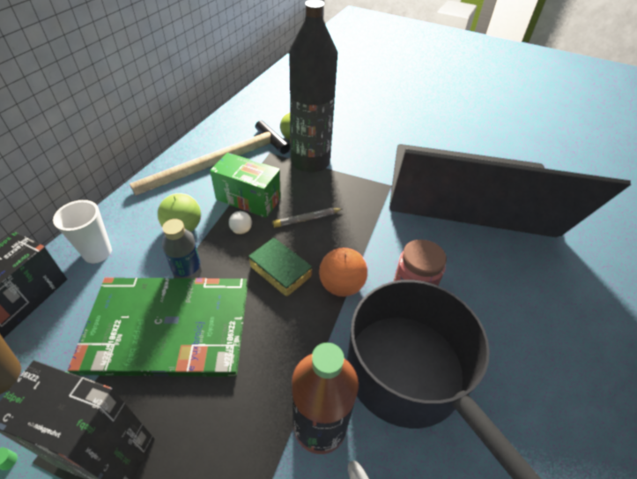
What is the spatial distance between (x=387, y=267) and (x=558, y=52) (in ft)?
3.440

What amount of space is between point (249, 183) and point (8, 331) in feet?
1.416

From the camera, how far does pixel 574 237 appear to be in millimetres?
778

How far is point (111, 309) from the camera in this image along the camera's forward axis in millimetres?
621

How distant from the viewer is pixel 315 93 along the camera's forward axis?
2.436 feet

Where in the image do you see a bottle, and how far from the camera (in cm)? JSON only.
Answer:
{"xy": [322, 399], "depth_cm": 40.7}

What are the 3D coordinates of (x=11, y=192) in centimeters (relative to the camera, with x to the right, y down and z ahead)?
(-55.2, -8.4, 73.1)

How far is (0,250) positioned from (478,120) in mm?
1009

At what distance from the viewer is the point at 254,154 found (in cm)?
91.1

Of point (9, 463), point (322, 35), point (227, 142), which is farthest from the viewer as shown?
point (227, 142)

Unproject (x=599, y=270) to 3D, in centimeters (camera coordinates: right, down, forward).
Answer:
(48.2, 5.3, 72.9)

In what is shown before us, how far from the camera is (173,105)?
40.28 inches

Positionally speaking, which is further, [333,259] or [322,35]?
[322,35]

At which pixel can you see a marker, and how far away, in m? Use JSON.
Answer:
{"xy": [305, 217], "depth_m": 0.771}

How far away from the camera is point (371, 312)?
0.608 meters

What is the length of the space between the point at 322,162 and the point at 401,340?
0.410 meters

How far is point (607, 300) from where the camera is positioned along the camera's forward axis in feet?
2.256

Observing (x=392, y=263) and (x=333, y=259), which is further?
(x=392, y=263)

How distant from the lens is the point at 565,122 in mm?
1037
